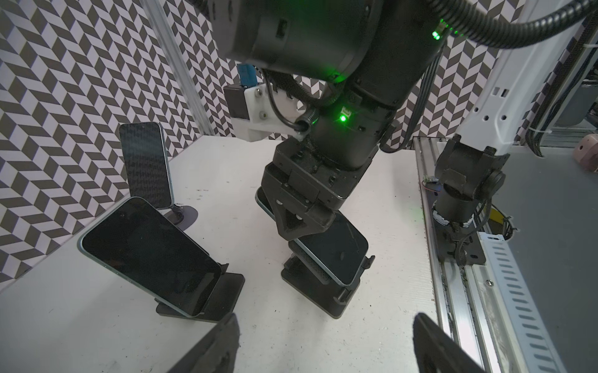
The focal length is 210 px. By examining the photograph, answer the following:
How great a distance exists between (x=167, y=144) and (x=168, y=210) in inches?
11.08

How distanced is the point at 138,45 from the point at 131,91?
0.375ft

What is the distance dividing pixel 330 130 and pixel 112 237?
241 millimetres

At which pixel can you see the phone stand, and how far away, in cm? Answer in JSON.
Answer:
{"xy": [323, 300], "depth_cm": 30.5}

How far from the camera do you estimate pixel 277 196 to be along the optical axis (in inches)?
6.97

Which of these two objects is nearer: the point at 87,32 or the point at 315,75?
the point at 315,75

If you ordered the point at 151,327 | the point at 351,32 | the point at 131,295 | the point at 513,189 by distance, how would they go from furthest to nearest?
the point at 513,189 > the point at 131,295 > the point at 151,327 > the point at 351,32

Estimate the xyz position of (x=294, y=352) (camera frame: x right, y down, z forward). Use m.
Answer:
(-0.034, 0.181, 0.269)

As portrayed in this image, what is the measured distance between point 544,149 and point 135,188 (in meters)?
0.947

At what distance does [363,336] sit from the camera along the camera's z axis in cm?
27.8

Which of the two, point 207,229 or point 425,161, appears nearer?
point 207,229

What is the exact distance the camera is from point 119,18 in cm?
49.7

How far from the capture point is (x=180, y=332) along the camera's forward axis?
0.967ft

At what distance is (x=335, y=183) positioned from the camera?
0.525ft

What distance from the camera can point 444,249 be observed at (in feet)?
1.167

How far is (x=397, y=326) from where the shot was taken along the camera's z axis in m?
0.285

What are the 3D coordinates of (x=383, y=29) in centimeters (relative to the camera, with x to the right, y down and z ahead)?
(3.3, -8.5, 10.9)

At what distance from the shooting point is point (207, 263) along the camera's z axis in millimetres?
301
